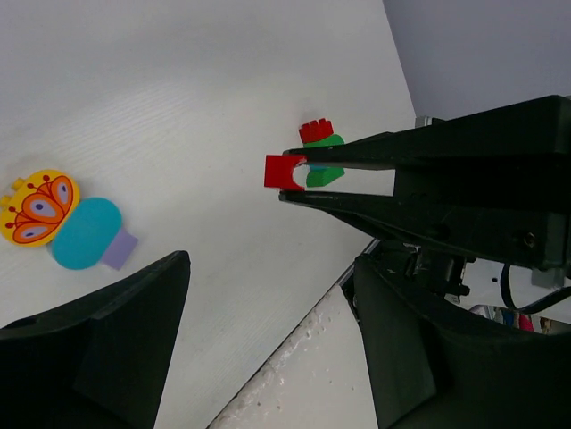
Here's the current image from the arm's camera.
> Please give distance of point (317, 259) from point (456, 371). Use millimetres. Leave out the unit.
437
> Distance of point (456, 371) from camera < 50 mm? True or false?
False.
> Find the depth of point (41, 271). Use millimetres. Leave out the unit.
287
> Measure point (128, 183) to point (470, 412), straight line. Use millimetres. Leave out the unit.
329
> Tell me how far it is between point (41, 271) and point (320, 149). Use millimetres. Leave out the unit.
258
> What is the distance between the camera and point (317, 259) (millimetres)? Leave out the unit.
497
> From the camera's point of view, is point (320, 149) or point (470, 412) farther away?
point (320, 149)
